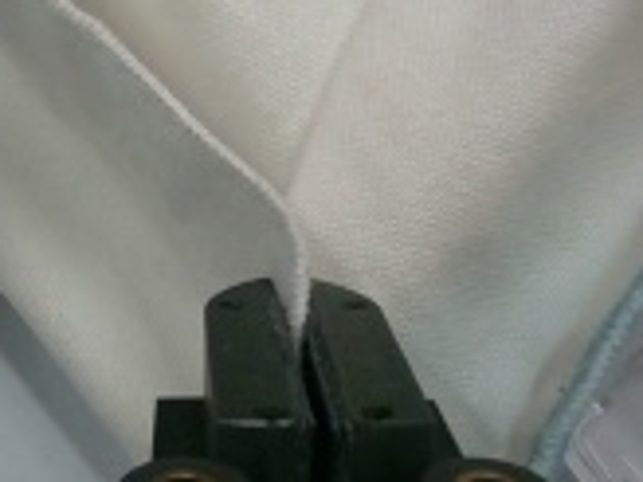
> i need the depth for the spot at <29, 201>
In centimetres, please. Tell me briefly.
The depth of the spot at <29, 201> is 12.0cm.
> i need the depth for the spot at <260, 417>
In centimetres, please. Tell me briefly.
The depth of the spot at <260, 417> is 7.8cm.
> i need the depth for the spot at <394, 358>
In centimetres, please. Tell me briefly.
The depth of the spot at <394, 358> is 9.0cm.
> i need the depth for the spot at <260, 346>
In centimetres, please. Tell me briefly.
The depth of the spot at <260, 346> is 9.0cm.
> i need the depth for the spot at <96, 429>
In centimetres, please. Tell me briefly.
The depth of the spot at <96, 429> is 13.5cm.
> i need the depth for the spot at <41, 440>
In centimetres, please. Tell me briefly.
The depth of the spot at <41, 440> is 13.2cm.
